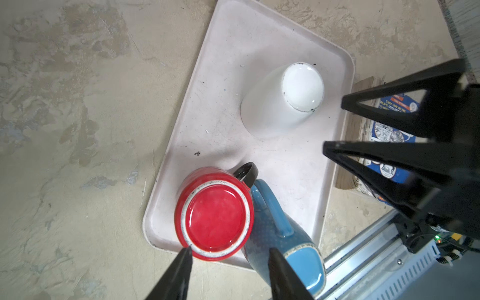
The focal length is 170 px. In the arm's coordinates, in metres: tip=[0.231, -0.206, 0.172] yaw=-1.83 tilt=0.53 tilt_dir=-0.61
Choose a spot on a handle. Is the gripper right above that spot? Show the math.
Handle: at (282, 224)
Going straight down, the gripper lands at: (213, 201)
Error right in the image ≈ 0.075 m
Error up in the image ≈ -0.028 m
Image right, in the arm's axes = (cos(yaw), sin(yaw)) = (cos(-1.83), sin(-1.83)) = (-0.256, -0.967)
Image up, in the arm's axes = (-sin(yaw), cos(yaw)) = (0.967, -0.256)
Move = error right · image right + error up · image up = 0.075 · (-0.256, -0.967) + (-0.028) · (0.967, -0.256) = (-0.046, -0.065) m
Target = tip + move = (0.231, -0.206) + (-0.046, -0.065) = (0.185, -0.271) m
Distance to move = √((-0.046)² + (-0.065)²) = 0.080 m
Lined up (within 0.02 m)? 0.080 ≥ 0.02, so no
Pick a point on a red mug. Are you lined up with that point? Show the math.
Red mug: at (214, 209)
Going straight down, the gripper lands at: (213, 201)
Error right in the image ≈ 0.000 m
Error up in the image ≈ -0.008 m
Image right, in the arm's axes = (cos(yaw), sin(yaw)) = (cos(-1.83), sin(-1.83)) = (-0.256, -0.967)
Image up, in the arm's axes = (-sin(yaw), cos(yaw)) = (0.967, -0.256)
Move = error right · image right + error up · image up = 0.000 · (-0.256, -0.967) + (-0.008) · (0.967, -0.256) = (-0.008, 0.002) m
Target = tip + move = (0.231, -0.206) + (-0.008, 0.002) = (0.223, -0.204) m
Distance to move = √((-0.008)² + 0.002²) = 0.008 m
Lined up (within 0.02 m)? 0.008 < 0.02, so yes
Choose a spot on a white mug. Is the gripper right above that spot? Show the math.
White mug: at (284, 99)
Going straight down, the gripper lands at: (213, 201)
Error right in the image ≈ 0.073 m
Error up in the image ≈ 0.097 m
Image right, in the arm's axes = (cos(yaw), sin(yaw)) = (cos(-1.83), sin(-1.83)) = (-0.256, -0.967)
Image up, in the arm's axes = (-sin(yaw), cos(yaw)) = (0.967, -0.256)
Move = error right · image right + error up · image up = 0.073 · (-0.256, -0.967) + 0.097 · (0.967, -0.256) = (0.075, -0.095) m
Target = tip + move = (0.231, -0.206) + (0.075, -0.095) = (0.306, -0.301) m
Distance to move = √(0.075² + (-0.095)²) = 0.121 m
Lined up (within 0.02 m)? 0.121 ≥ 0.02, so no
